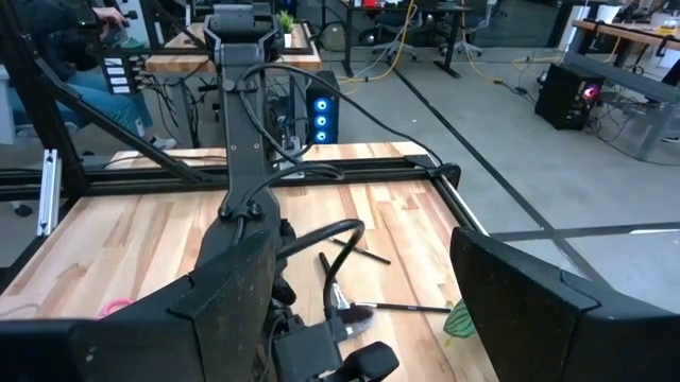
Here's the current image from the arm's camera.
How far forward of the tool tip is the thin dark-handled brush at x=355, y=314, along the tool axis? Estimated 279 millimeters.
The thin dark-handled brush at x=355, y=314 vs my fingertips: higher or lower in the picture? The thin dark-handled brush at x=355, y=314 is lower in the picture.
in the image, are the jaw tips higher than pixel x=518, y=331 Yes.
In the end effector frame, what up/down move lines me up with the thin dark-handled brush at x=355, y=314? Estimate: 265 millimeters down.
